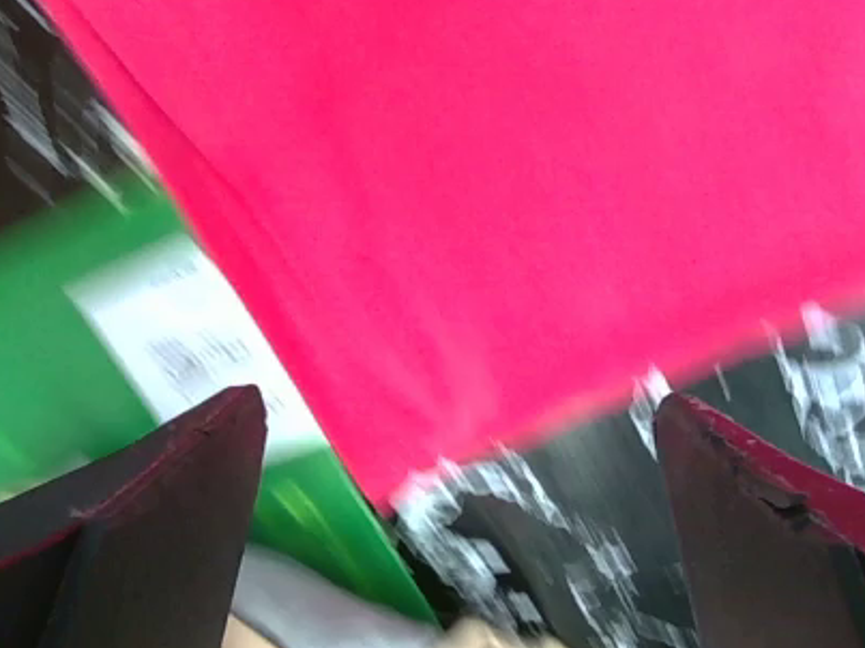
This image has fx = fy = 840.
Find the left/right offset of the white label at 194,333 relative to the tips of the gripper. Left by 8.5 centimeters
